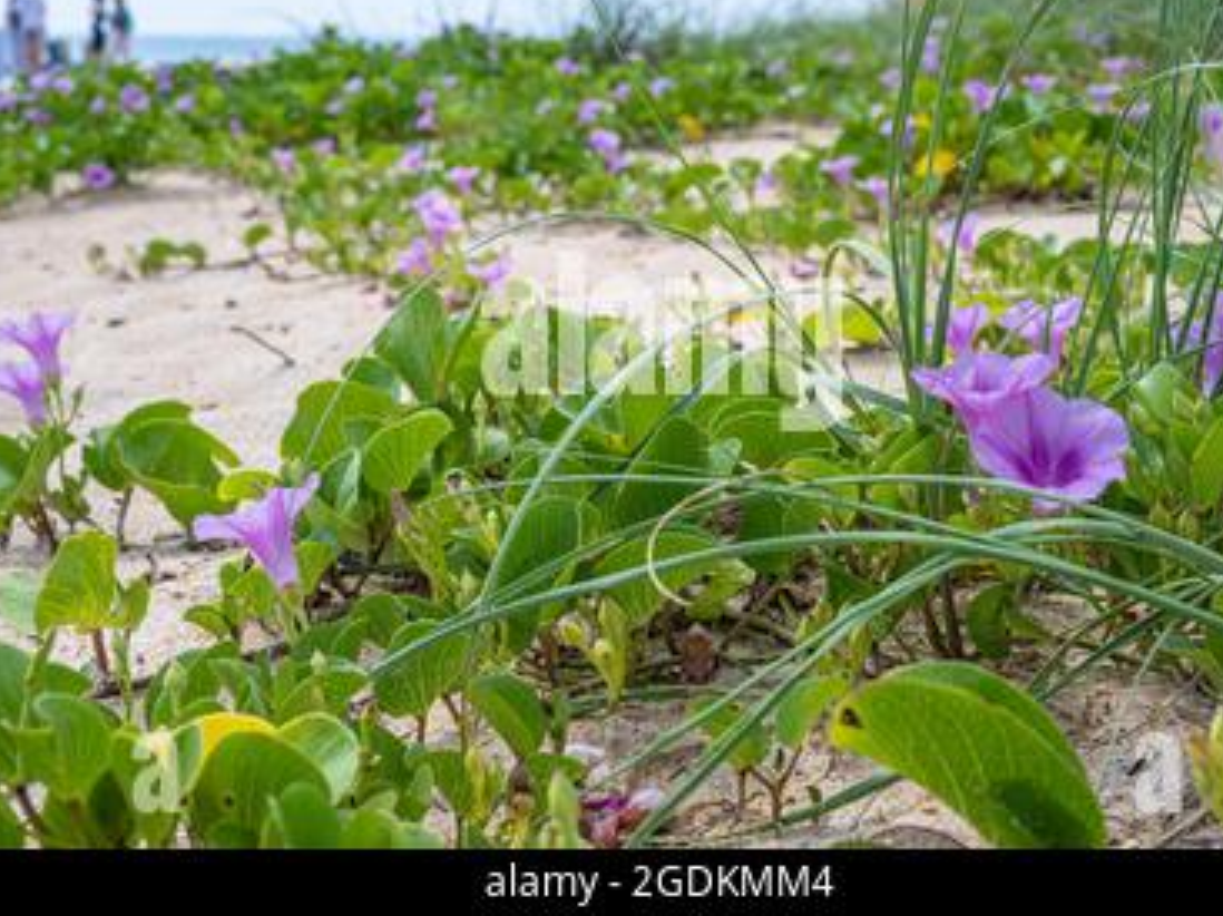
The length of the green leaf at (977, 753) is about 3 inches.
Looking through the camera, the green leaf at (977, 753) is about 32 inches away.
Measured across, the purple flower at (1050, 446) comes to 2 inches.
